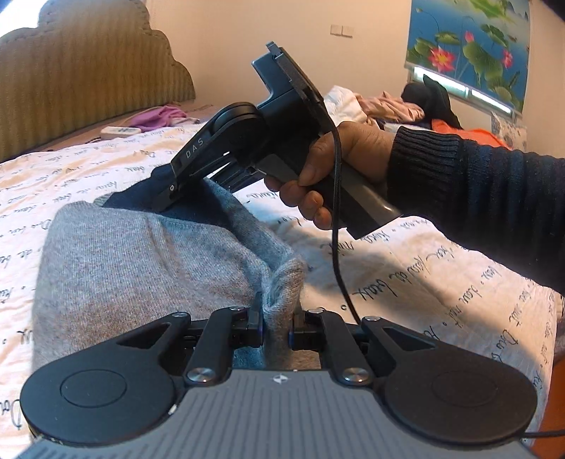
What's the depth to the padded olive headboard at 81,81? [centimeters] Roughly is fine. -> Around 81 centimeters.
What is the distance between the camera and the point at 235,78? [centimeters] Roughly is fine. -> Around 182 centimeters.
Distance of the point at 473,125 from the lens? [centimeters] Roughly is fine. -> Around 160 centimeters.
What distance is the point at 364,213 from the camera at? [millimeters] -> Around 207 millimeters.
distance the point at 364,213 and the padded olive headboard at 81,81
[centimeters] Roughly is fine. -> Around 137 centimeters.
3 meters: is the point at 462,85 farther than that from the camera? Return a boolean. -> False
